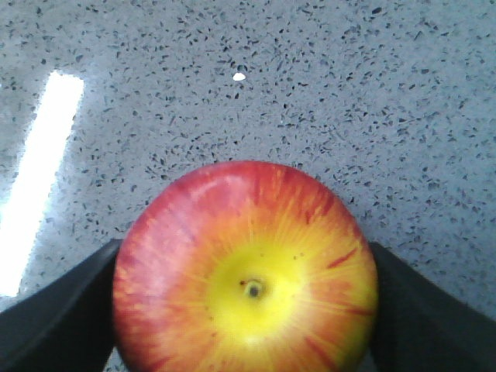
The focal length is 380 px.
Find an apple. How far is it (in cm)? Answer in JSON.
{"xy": [245, 269], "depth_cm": 9.4}
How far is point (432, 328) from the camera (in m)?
0.072
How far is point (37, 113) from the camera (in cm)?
16.0
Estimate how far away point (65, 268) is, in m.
0.151
